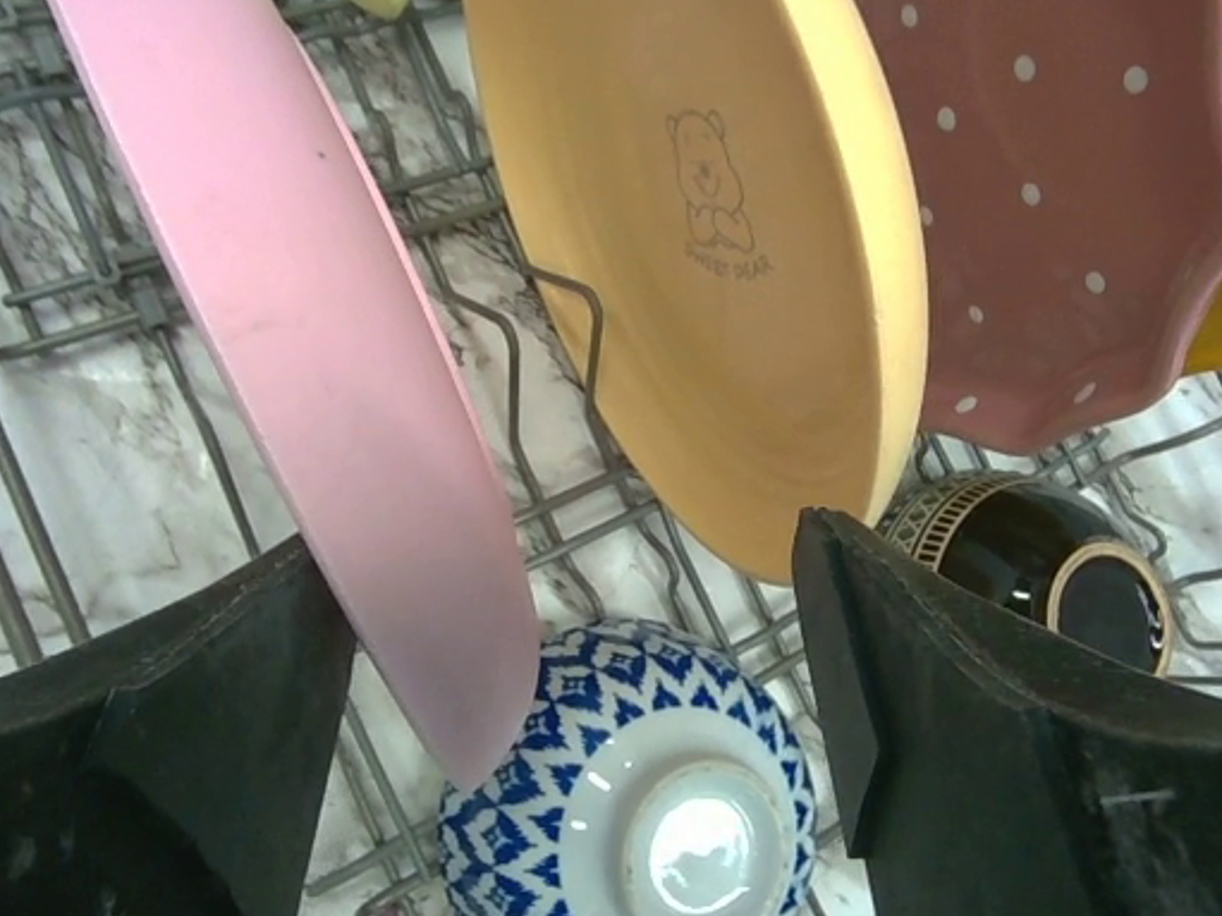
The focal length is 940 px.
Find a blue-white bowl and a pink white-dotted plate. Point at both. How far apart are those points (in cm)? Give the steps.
Blue-white bowl: pixel (639, 828), depth: about 23.8 cm
Pink white-dotted plate: pixel (1046, 123), depth: about 24.4 cm
Offset across the image: about 21.1 cm
Depth offset = 24.4 - 23.8 = 0.6 cm
Total distance = sqrt(offset across the image^2 + depth offset^2) = sqrt(21.1^2 + 0.6^2) = 21.1 cm
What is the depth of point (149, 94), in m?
0.109
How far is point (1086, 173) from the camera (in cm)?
23.7
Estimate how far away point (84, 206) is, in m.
0.281
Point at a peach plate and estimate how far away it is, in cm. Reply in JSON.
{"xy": [687, 194], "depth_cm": 24.3}
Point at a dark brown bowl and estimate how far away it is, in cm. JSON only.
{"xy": [1022, 553], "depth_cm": 30.1}
